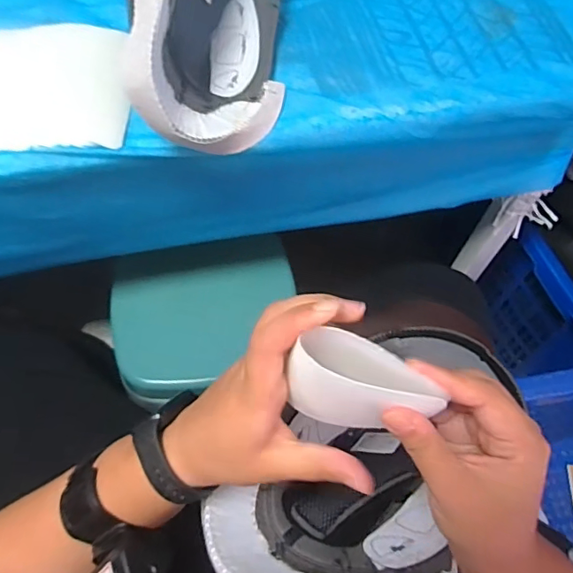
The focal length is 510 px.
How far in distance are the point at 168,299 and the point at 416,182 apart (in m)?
0.40

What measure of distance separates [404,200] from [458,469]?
0.47 m

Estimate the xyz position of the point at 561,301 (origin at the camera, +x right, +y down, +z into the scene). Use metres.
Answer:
(0.466, 0.029, 0.870)

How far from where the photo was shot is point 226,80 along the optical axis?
529 millimetres

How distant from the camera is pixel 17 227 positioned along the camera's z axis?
0.55 m

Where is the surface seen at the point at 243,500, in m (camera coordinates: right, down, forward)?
(-0.031, 0.154, 0.358)

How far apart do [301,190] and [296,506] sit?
395 millimetres

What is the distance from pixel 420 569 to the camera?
33.8 centimetres

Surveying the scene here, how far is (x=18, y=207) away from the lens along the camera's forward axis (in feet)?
1.72

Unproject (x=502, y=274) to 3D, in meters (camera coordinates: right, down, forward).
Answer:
(0.448, -0.022, 1.064)

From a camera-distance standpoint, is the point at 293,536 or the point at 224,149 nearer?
the point at 293,536

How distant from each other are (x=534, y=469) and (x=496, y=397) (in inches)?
1.71

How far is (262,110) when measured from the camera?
51.6cm

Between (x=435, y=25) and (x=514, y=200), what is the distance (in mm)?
292

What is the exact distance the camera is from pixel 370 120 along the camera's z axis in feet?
1.73

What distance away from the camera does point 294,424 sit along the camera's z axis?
394mm

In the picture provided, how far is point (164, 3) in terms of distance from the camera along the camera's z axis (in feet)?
1.36

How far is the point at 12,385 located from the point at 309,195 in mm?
416

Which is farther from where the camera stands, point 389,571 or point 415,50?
point 415,50

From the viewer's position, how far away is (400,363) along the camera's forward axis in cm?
25.5

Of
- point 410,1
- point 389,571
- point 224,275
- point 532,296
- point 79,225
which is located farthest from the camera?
point 532,296

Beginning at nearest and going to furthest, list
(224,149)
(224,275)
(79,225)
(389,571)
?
(389,571) → (224,149) → (79,225) → (224,275)
